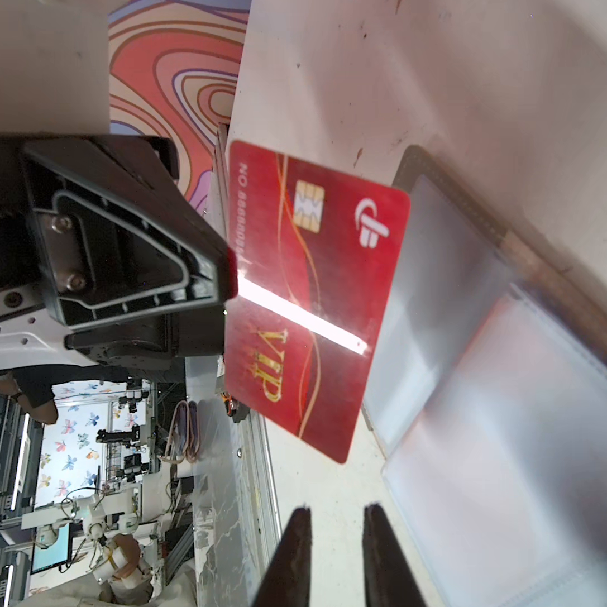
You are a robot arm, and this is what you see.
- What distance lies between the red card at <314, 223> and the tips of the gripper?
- About 73 millimeters
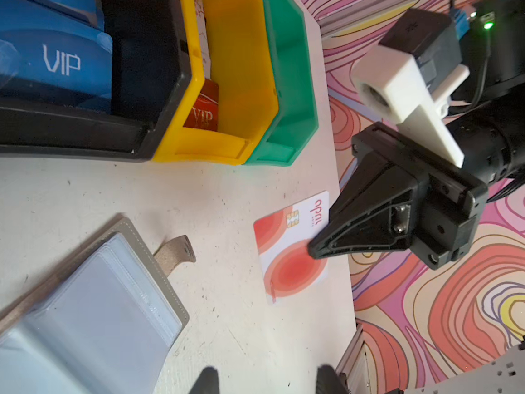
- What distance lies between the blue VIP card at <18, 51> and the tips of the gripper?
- About 195 millimeters
